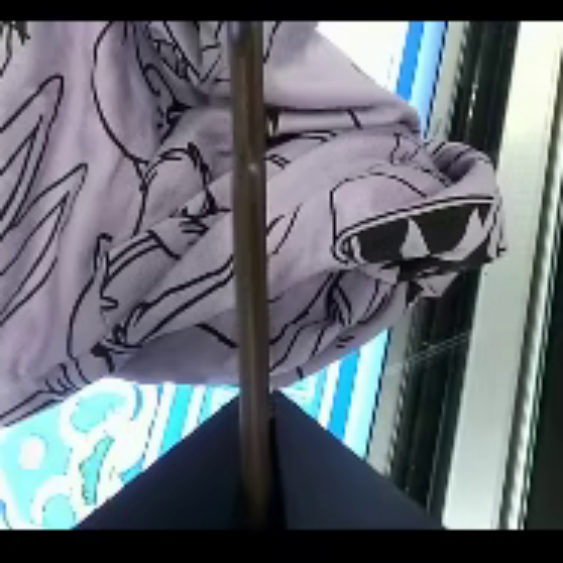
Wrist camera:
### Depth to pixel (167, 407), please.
345 mm

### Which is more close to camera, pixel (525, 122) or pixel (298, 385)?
Pixel (298, 385)

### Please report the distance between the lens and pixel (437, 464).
360 mm

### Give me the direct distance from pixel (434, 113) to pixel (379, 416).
174 mm

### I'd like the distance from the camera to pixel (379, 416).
363 mm

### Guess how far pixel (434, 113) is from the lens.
416 mm

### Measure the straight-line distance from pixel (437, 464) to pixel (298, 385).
79 mm

